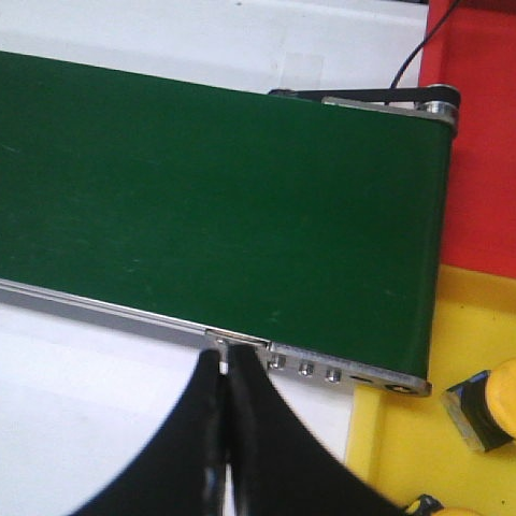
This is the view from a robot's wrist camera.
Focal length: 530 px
To center the red tray @ column 506, row 58 on the gripper's axis, what sideways and vertical motion is required? No need to be exact. Don't use digits.
Right by two hundred eleven millimetres; up by sixty-two millimetres.
What's the distance between the gripper's fingertips and the yellow tray @ column 495, row 319? No need to be exact. Don't use digits.
Two hundred seventy-two millimetres.
How far must you still advance to be level with the red tray @ column 506, row 58? No need to be exact. Don't use digits.
Three hundred thirty-four millimetres.
